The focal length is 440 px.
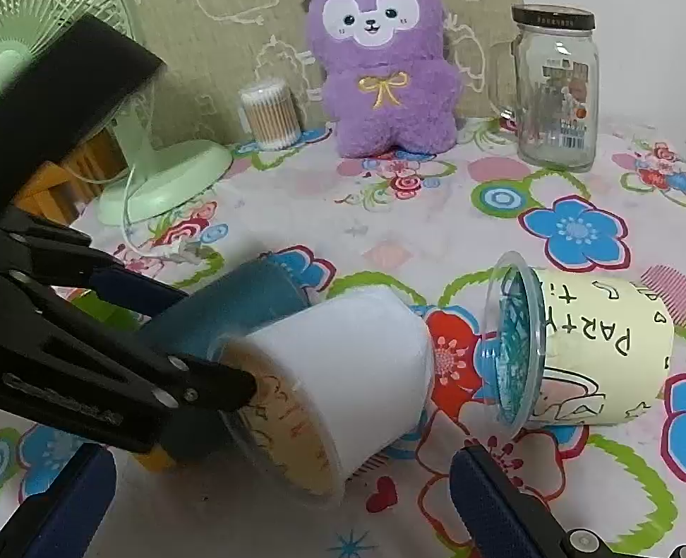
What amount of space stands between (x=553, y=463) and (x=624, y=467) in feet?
0.121

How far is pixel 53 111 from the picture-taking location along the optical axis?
0.083 m

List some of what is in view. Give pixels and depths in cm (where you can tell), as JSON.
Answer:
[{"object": "glass jar", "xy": [557, 90]}, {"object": "purple plush toy", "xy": [384, 86], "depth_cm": 37.1}, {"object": "green fan", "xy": [33, 45], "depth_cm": 25.9}]

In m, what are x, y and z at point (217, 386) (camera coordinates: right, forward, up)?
(-0.045, 0.150, -0.039)

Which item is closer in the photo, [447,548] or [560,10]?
[447,548]

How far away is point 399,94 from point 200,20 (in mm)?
267

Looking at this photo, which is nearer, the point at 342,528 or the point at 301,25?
the point at 342,528

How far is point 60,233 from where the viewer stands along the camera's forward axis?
17.8 centimetres

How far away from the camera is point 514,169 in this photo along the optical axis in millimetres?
361

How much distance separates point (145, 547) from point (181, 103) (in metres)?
0.520

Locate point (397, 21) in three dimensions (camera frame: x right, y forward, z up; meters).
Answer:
(0.057, 0.349, 0.237)

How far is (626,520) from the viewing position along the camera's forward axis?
13.4 cm

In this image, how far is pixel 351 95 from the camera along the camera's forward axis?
38.4 cm

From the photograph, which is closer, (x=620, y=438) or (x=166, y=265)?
(x=620, y=438)

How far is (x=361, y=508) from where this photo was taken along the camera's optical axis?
0.541ft

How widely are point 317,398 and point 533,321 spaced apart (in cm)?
8.0

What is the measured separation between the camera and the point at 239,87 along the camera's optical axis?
494 millimetres

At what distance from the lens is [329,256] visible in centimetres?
30.8
